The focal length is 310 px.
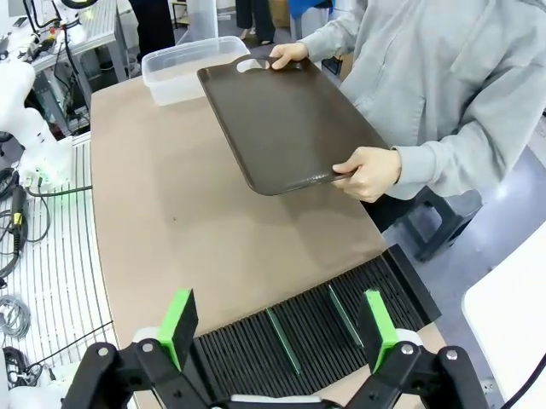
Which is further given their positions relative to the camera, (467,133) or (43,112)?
(43,112)

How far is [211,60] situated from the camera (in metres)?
0.950

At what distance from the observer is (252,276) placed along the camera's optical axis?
1.949 ft

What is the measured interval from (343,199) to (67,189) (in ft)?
2.764

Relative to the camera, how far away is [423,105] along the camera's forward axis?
0.524 meters

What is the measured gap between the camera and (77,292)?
2.202 ft

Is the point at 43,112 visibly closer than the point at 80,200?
No

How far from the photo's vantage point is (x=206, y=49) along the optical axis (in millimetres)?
903

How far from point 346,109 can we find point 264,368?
0.539 metres

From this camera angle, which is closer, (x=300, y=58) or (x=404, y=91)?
(x=404, y=91)

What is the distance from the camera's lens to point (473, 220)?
1.683 meters

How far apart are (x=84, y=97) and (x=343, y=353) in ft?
6.713

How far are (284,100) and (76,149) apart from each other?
2.593 feet

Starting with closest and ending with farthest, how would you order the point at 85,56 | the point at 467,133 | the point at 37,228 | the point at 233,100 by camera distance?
the point at 467,133 < the point at 233,100 < the point at 37,228 < the point at 85,56

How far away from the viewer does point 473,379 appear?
7.0cm

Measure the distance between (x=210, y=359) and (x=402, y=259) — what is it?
41.7 centimetres

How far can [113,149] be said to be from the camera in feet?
2.458

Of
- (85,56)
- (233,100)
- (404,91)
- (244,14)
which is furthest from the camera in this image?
(244,14)

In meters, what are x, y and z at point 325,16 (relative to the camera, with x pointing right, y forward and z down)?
(0.386, 1.893, -1.432)

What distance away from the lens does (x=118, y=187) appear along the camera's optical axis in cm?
68.7

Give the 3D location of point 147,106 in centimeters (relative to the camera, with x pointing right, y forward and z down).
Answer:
(-38.4, 84.3, -32.5)

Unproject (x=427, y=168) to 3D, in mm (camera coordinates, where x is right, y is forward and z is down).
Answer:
(265, 473, -75)
